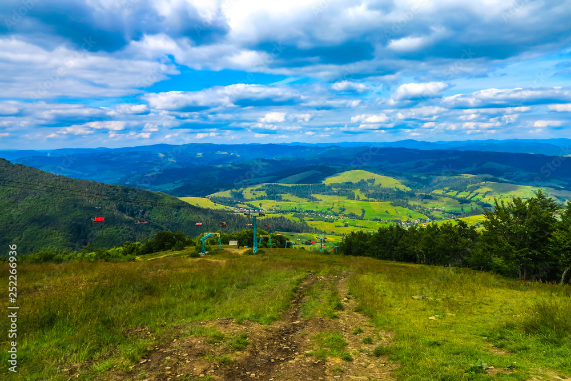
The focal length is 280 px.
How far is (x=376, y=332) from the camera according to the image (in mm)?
11492

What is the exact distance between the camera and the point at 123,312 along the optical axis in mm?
11617

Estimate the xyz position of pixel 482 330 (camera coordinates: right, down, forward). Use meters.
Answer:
(7.65, 5.44, 10.89)

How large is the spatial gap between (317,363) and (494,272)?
35232 millimetres

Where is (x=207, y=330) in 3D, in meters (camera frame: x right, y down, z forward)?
(-2.84, 5.09, 10.20)

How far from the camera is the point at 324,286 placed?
840 inches

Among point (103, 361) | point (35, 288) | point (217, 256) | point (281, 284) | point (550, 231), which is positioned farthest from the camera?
point (217, 256)

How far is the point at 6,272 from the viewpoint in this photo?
60.3 ft

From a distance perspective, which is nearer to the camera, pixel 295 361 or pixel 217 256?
pixel 295 361

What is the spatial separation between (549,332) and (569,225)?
27.0 meters

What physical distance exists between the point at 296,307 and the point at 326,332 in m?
3.70

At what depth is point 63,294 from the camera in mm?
12281

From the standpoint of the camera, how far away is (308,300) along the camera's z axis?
16.5 meters

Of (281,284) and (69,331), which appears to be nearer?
(69,331)

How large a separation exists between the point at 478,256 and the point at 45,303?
6242cm

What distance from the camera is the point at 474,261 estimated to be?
55.2m

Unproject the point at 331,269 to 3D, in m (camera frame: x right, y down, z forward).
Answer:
(4.99, 8.61, 30.41)

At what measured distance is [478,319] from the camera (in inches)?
493

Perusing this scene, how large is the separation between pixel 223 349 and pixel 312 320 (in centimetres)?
533

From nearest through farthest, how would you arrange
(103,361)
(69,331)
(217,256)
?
(103,361) → (69,331) → (217,256)

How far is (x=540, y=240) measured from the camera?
29.9 metres

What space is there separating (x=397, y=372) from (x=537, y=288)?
1787cm

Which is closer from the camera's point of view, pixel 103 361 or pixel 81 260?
pixel 103 361
